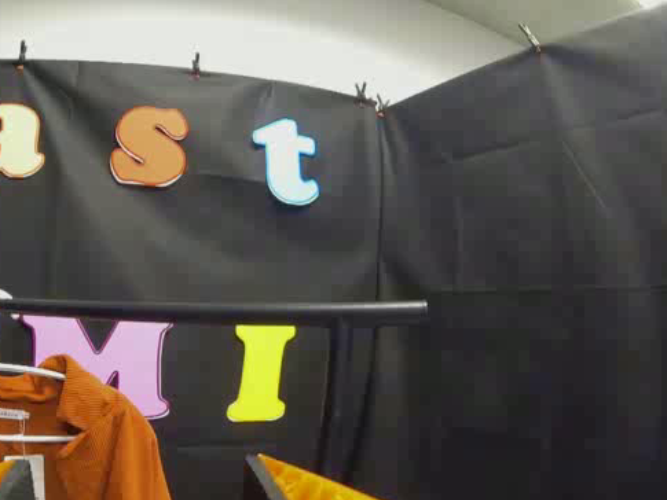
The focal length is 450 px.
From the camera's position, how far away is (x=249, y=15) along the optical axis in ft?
5.52

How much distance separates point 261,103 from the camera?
1294 millimetres

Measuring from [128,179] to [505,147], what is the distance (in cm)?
103.7

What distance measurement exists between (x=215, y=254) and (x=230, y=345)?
0.862 feet

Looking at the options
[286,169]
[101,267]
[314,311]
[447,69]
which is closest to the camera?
[314,311]

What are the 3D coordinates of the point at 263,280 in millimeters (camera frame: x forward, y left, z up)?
(1128, 181, -90)

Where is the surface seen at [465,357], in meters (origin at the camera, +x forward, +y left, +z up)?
(1.044, -0.352, -0.284)

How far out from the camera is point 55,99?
94.8 centimetres

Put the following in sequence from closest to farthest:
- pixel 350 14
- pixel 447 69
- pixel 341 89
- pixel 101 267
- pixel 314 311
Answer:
pixel 314 311, pixel 101 267, pixel 341 89, pixel 350 14, pixel 447 69

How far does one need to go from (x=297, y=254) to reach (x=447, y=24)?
9.074 ft

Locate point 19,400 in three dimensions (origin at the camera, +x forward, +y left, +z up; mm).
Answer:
(364, 327, -196)

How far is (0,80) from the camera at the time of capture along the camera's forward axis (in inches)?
33.94

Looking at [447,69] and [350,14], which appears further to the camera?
[447,69]

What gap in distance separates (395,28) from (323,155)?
172.0 cm

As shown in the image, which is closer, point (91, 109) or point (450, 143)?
point (91, 109)

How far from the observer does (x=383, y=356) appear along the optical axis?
3.902 ft

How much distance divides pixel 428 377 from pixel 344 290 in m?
0.36

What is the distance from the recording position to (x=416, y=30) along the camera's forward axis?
2.57 metres

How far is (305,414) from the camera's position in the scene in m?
1.12

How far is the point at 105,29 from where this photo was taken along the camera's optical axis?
1233mm

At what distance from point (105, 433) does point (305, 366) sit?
0.77m

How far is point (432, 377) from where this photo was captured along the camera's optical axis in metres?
1.09
